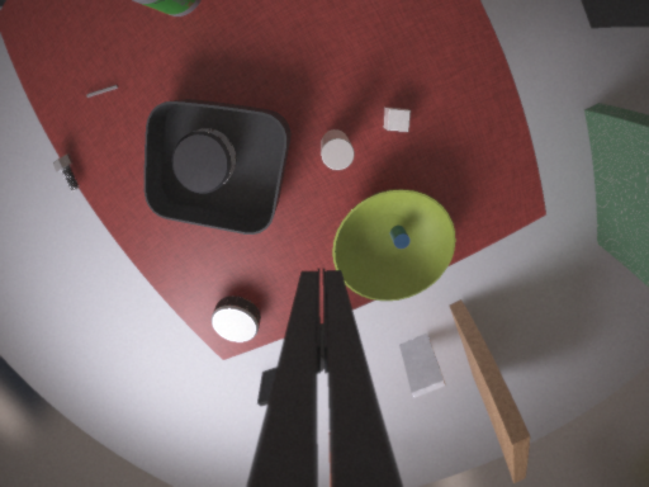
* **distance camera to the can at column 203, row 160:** 0.37 meters
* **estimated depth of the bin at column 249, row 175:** 0.42 meters
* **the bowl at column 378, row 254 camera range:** 0.48 meters
